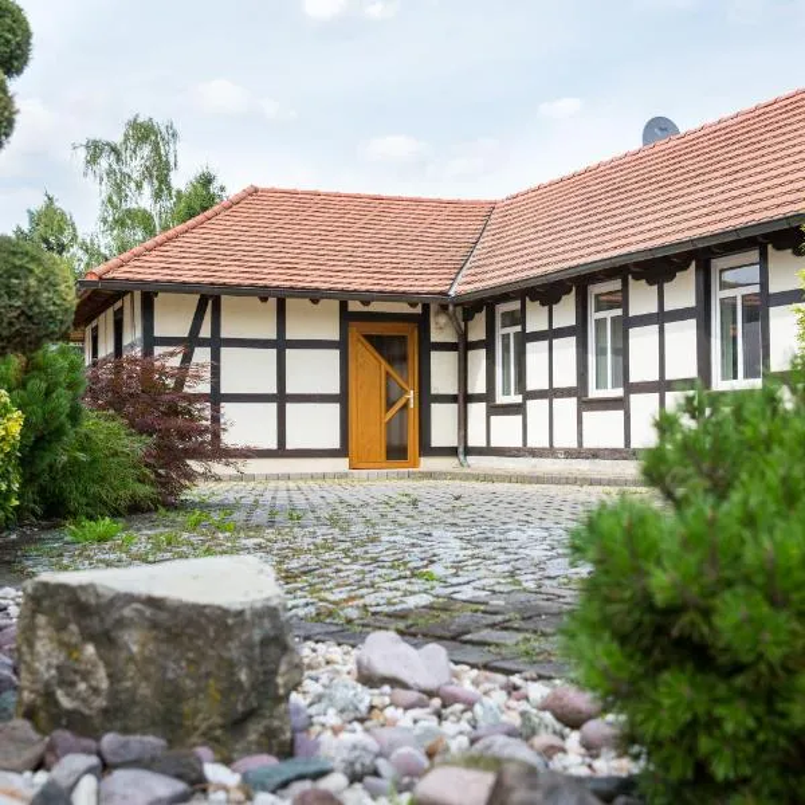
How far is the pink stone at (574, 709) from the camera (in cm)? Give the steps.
Endpoints: (553, 688), (595, 718)
Real size: about 13.3 cm
Size in the image = sqrt((595 - 553)^2 + (718 - 688)^2) = 52 px
Focal length: about 1090 px
Distance from the camera = focal length * real size / size in the image = 1090 * 13.3 / 52 = 278.8 cm
